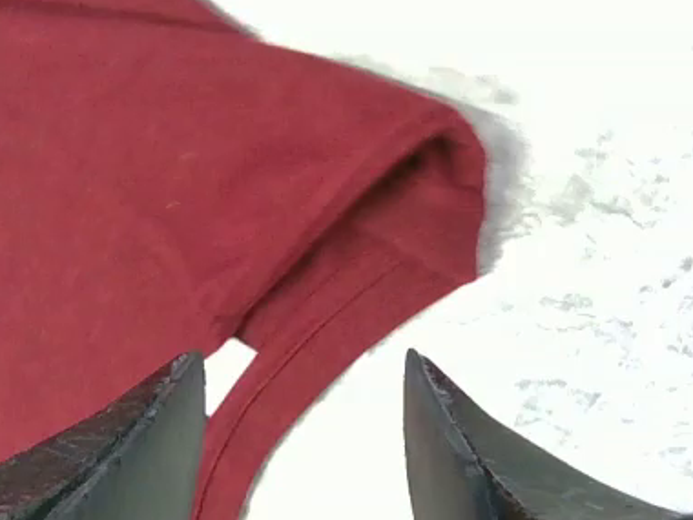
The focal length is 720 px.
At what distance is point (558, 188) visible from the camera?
203 mm

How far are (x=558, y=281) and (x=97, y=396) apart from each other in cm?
17.2

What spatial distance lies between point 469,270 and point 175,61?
11.0 cm

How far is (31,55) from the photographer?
23.5 cm

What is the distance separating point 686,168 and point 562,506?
14.6 centimetres

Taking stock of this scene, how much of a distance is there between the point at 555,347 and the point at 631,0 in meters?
0.097

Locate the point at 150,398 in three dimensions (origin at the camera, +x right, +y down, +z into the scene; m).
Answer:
(-0.032, 0.023, 0.115)

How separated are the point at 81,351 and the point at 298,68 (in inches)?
5.31

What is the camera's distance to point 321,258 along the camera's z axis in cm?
22.6

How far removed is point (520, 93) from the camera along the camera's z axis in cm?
20.0

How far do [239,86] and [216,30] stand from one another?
0.063 feet

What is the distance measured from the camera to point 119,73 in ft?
0.747

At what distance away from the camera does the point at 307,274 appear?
0.751ft

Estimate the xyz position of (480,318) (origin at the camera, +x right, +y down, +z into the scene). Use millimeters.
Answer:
(41, 18, 219)

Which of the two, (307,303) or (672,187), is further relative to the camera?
(307,303)

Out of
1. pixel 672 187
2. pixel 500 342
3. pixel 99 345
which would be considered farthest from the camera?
pixel 99 345

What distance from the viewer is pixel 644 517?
6.6 centimetres

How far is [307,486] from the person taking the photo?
0.832ft

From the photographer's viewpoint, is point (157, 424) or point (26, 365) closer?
point (157, 424)

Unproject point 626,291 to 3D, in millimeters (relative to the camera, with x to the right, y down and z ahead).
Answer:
(79, 9, 204)

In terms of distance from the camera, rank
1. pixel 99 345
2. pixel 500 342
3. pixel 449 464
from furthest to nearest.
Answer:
pixel 99 345, pixel 500 342, pixel 449 464

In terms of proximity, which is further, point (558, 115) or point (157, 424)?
point (558, 115)

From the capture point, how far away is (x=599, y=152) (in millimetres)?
198
